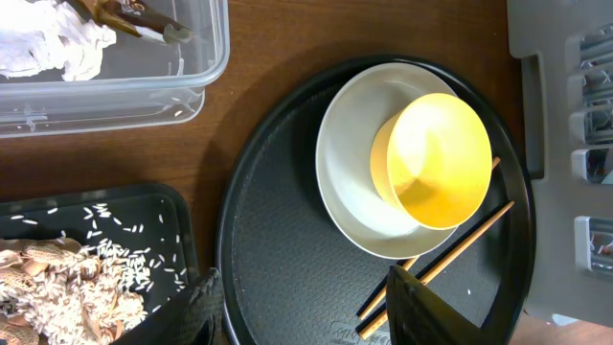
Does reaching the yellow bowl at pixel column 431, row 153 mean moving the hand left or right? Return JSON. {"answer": "right"}
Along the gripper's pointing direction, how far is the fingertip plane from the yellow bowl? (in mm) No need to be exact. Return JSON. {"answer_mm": 232}
